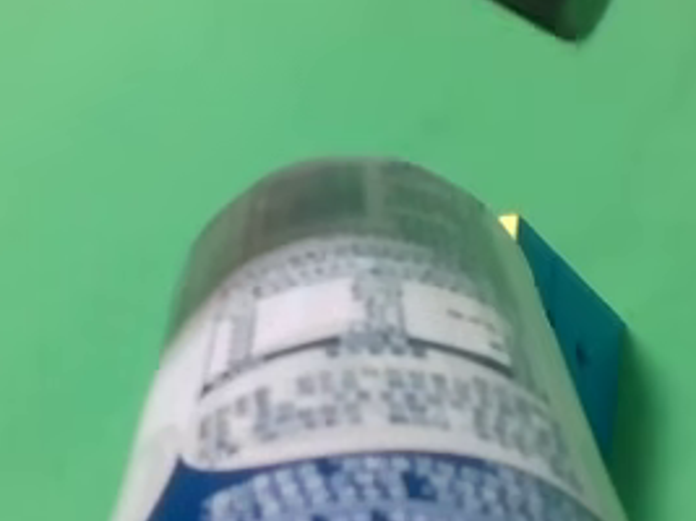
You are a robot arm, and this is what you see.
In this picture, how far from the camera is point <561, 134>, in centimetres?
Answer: 45 centimetres.
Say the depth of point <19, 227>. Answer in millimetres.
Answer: 555 millimetres.
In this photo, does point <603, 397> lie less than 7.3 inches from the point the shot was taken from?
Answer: No.
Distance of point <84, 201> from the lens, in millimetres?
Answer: 544 millimetres.
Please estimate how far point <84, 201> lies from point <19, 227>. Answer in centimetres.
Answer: 3 centimetres.
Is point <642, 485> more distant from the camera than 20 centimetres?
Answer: Yes.
